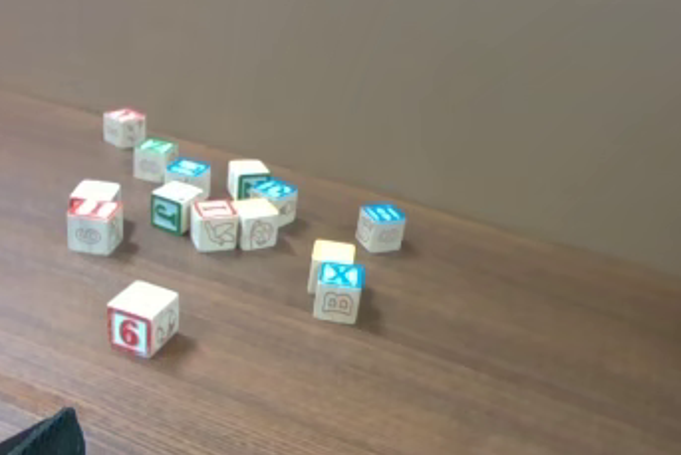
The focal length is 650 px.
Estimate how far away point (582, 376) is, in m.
0.44
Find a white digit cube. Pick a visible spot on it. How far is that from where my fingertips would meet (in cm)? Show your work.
Where the fingertips would meet: pixel (393, 451), depth: about 9.5 cm
White digit cube: pixel (342, 277), depth: about 44.2 cm
Ahead = object depth - fingertip depth = 44.2 - 9.5 = 34.7 cm
Right of the fingertips: about -3.6 cm
Down from the fingertips: about 0.8 cm
Total distance = sqrt(ahead^2 + right^2 + down^2) = sqrt(34.7^2 + (-3.6)^2 + 0.8^2) = 34.9 cm
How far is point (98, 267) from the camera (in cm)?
45.6
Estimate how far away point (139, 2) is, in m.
0.66
